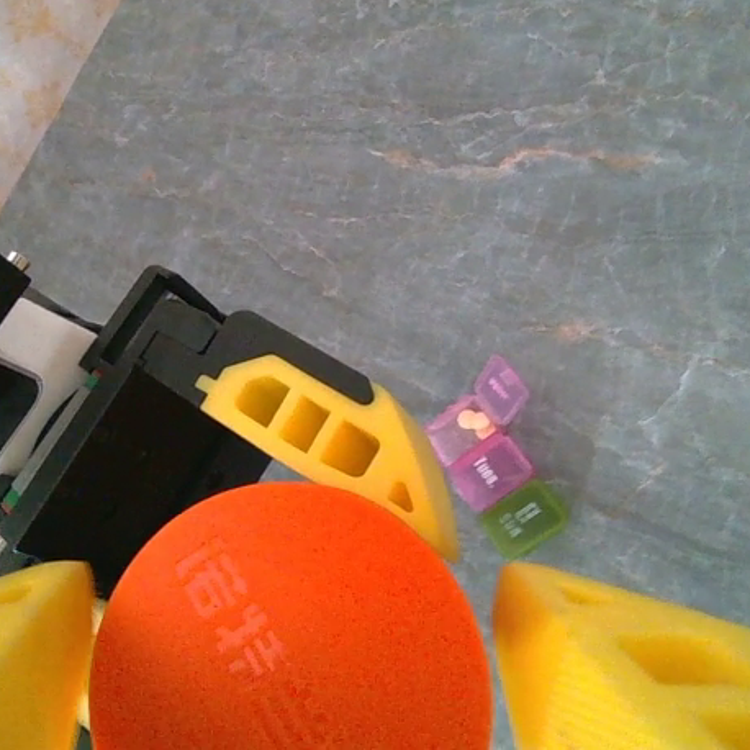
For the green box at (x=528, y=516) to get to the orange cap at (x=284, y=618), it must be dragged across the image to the left.
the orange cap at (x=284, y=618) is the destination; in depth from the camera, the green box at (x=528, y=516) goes closer
